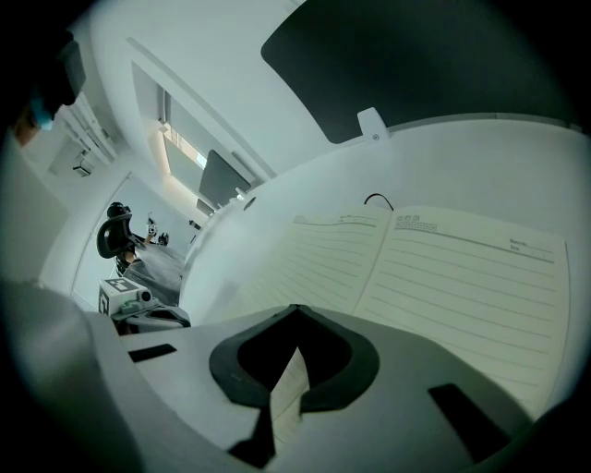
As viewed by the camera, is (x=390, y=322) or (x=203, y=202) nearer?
(x=390, y=322)

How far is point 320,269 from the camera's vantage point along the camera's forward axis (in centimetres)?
14.0

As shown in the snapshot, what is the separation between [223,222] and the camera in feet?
2.247

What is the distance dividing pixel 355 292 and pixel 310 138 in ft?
1.458

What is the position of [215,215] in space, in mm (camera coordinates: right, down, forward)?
(-744, -203, 1137)

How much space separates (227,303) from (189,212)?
2.557m

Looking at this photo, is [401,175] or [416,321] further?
[401,175]

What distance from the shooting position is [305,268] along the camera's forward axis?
15.4cm

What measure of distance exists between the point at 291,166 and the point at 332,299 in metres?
0.531

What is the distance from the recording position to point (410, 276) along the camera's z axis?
0.081 meters

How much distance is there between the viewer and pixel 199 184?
1439mm

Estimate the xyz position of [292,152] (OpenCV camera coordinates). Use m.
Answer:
(-0.022, -0.309, 0.457)

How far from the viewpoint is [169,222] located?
1.833m

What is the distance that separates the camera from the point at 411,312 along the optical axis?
69 mm

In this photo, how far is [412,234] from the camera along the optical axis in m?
0.095

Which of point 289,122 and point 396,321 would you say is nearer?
point 396,321

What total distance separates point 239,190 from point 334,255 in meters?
0.675

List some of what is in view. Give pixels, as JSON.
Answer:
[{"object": "open cream lined notebook", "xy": [462, 276]}]
